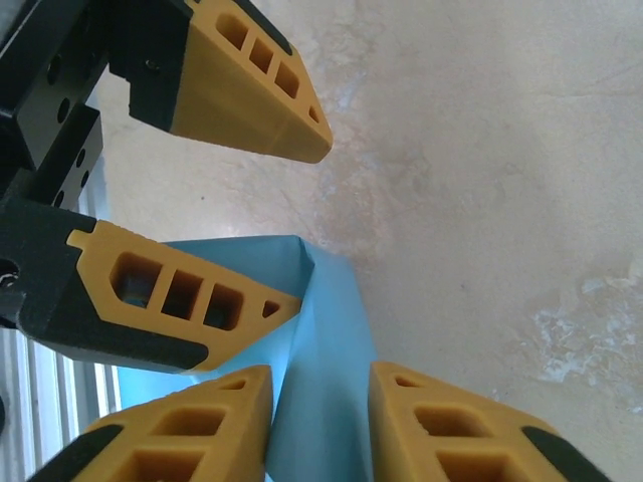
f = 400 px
For the spot at pixel (193, 468) versus the spot at pixel (482, 172), closer to the camera is the spot at pixel (193, 468).
For the spot at pixel (315, 396) versus the spot at pixel (47, 180), closer to the camera is the spot at pixel (315, 396).
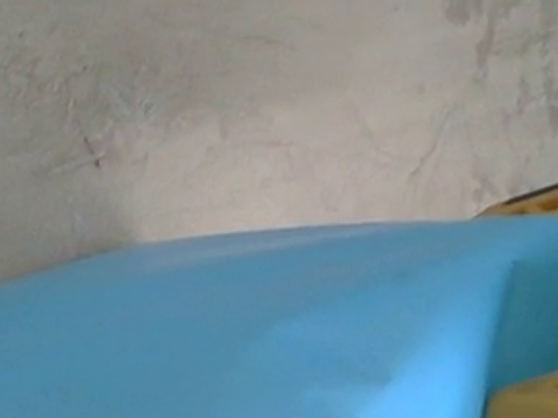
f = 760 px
For the spot at pixel (401, 290) versus the spot at pixel (175, 193), closer to the camera is the spot at pixel (401, 290).
For the spot at pixel (146, 226) versus the spot at pixel (397, 201), closer to the camera is the spot at pixel (146, 226).
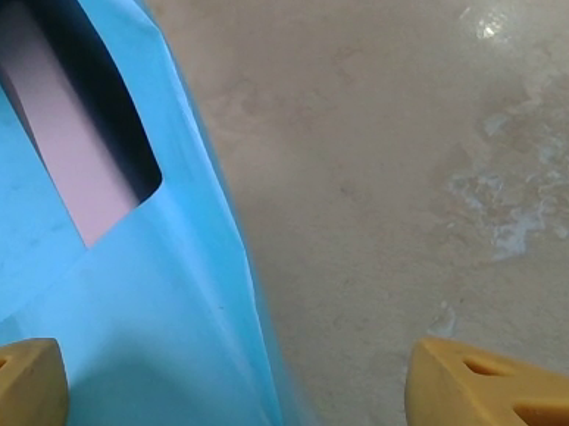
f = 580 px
For the spot at pixel (353, 376) versus the spot at pixel (303, 194), closer to the camera is the spot at pixel (353, 376).
For the spot at pixel (178, 53) versus the spot at pixel (178, 244), closer to the camera is the spot at pixel (178, 244).
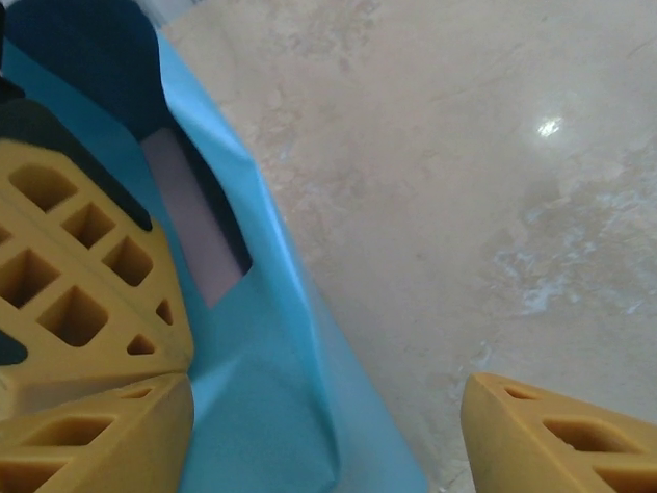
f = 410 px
For the spot at pixel (555, 16) versus the spot at pixel (156, 280), closer to the camera is the spot at pixel (156, 280).
For the spot at pixel (307, 39) versus the spot at pixel (575, 242), closer to the camera is the spot at pixel (575, 242).
